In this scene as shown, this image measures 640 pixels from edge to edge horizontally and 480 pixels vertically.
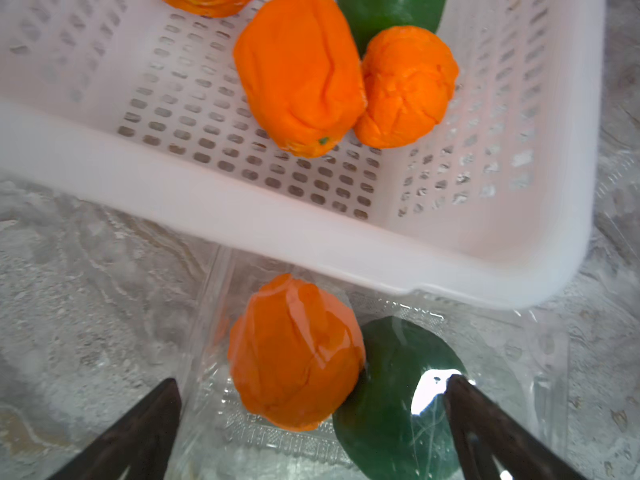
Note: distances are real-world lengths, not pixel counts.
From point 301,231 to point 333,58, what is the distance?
9.7cm

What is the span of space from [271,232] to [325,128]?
0.270ft

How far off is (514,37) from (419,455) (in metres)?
0.188

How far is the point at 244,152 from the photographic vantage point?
0.178 metres

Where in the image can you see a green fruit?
(397, 395)

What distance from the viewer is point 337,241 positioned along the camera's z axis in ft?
0.252

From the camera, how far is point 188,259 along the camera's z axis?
0.166 meters

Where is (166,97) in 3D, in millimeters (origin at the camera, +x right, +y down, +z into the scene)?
(-102, -88, 174)

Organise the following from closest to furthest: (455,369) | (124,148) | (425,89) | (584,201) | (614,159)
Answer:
(124,148), (584,201), (455,369), (425,89), (614,159)

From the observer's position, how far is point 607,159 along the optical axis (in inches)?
10.00

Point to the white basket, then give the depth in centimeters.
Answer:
(265,217), 7.4 centimeters

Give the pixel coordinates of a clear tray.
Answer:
(523, 353)

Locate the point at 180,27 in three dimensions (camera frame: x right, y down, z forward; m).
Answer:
(-0.096, -0.137, 0.181)

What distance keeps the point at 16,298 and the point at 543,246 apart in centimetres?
25.0

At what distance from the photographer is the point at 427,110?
148 millimetres

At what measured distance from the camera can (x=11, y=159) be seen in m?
0.062

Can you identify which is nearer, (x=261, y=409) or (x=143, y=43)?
(x=261, y=409)

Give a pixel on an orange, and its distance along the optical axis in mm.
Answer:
(293, 353), 108 mm

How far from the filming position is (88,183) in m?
0.065

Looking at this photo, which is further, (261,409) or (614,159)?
(614,159)

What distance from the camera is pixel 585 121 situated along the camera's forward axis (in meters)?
0.103
